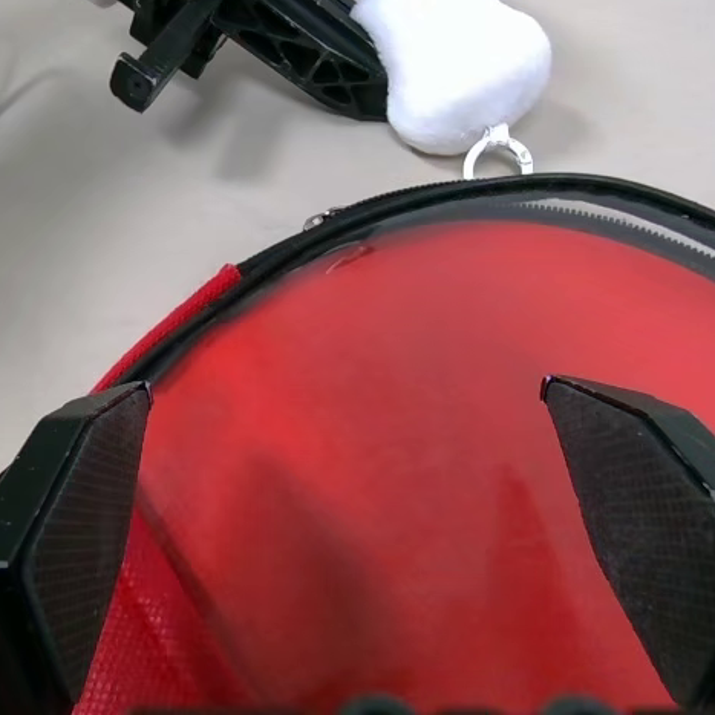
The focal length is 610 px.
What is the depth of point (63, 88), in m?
0.239
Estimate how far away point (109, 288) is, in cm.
18.1
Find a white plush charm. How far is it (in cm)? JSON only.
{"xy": [464, 57], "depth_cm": 18.6}
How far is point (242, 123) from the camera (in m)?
0.222
